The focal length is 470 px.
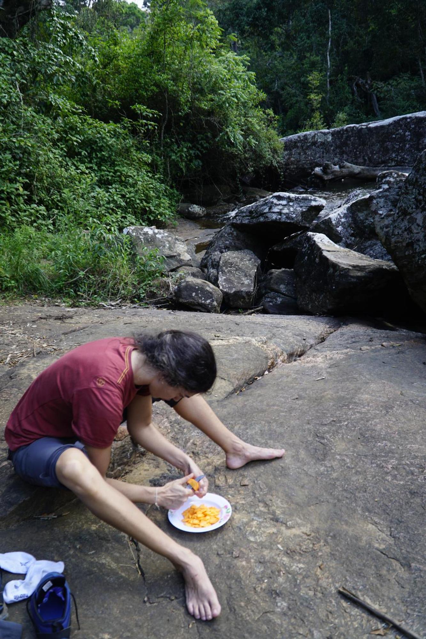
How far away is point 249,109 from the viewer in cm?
1133

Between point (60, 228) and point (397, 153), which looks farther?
point (397, 153)

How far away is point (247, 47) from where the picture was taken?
2203 cm

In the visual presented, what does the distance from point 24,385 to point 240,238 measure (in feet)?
14.7

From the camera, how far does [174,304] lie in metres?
5.43

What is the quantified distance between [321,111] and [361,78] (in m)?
2.23

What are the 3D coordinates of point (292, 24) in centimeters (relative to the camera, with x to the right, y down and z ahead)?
(355, -1315, 2083)

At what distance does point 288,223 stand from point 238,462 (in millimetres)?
4730

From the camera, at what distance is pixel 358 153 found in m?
11.5

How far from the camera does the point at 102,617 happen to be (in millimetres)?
1451

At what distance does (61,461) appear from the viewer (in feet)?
5.18

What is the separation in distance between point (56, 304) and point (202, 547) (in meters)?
3.75

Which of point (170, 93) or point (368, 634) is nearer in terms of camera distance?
point (368, 634)

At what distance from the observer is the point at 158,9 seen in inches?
381

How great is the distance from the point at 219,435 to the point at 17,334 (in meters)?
2.38

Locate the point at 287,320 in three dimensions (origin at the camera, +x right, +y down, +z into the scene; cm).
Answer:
(70, 1, 437)

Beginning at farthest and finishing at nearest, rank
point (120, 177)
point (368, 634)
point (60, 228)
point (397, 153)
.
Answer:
point (397, 153)
point (120, 177)
point (60, 228)
point (368, 634)

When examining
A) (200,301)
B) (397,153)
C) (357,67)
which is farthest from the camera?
(357,67)

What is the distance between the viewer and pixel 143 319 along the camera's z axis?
4.20 meters

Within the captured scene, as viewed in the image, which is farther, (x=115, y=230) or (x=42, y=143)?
(x=42, y=143)

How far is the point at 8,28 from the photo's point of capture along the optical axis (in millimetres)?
7199

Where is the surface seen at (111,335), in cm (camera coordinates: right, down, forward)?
(-79, 13, 362)

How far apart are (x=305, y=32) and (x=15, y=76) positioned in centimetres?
1711
